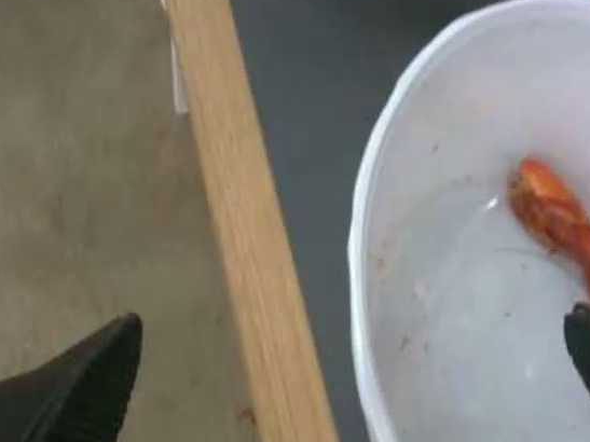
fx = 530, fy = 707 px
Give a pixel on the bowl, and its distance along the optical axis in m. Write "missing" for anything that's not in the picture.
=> (x=395, y=355), 0.28 metres
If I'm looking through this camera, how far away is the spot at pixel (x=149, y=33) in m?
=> 1.32 metres
